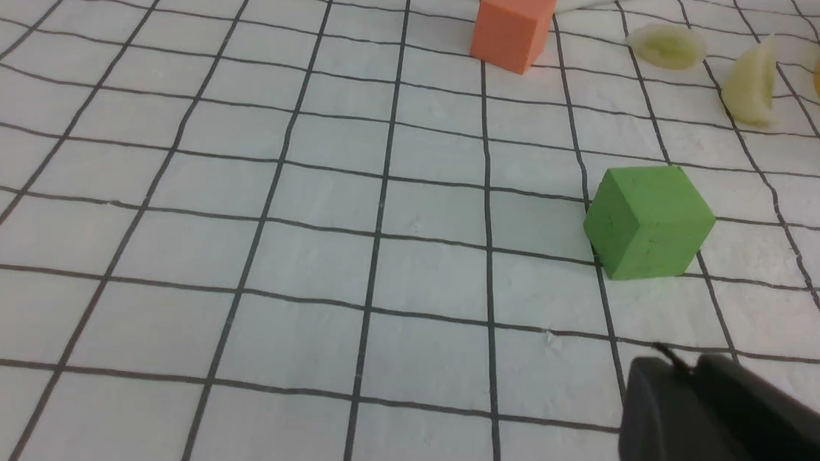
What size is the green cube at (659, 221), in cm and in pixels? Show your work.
Real size ≈ 5.7 cm
Opposite edges: (584, 225), (715, 219)
Apparent size = √((715 − 584)² + (225 − 219)²) = 131 px
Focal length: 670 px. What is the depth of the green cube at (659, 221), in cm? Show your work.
Distance = focal length × real size ÷ apparent size = 670 × 5.7 ÷ 131 = 29.2 cm
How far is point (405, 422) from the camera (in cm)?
23.4
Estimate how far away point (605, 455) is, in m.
0.236
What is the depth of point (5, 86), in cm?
33.4
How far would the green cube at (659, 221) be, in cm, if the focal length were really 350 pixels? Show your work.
Distance = focal length × real size ÷ apparent size = 350 × 5.7 ÷ 131 = 15.2 cm
